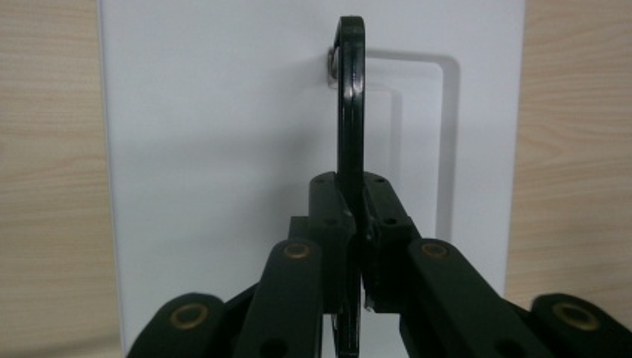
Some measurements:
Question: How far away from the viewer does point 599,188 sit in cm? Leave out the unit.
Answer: 35.9

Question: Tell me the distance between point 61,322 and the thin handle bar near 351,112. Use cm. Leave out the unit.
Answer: 29.9

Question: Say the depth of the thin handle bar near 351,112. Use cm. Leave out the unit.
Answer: 9.1

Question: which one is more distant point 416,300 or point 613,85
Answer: point 613,85

